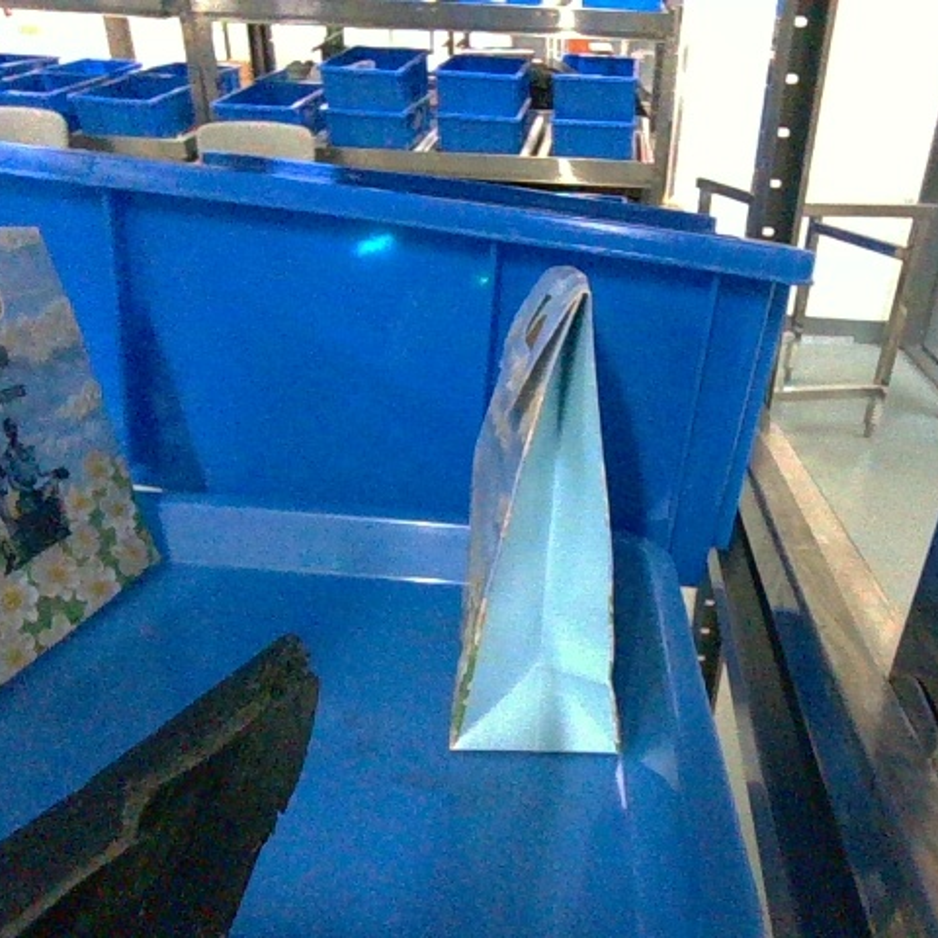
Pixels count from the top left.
Give the along-axis distance from the fingertip plane to the flower gift bag at (38, 538). I need it in centimetres. Say it as you would aloud. Answer: Seventeen centimetres.
Quick one: lateral offset from the jaws to the flower gift bag at (38, 538) in centimetres? Say it as you would aloud. Answer: Twenty-two centimetres to the left.
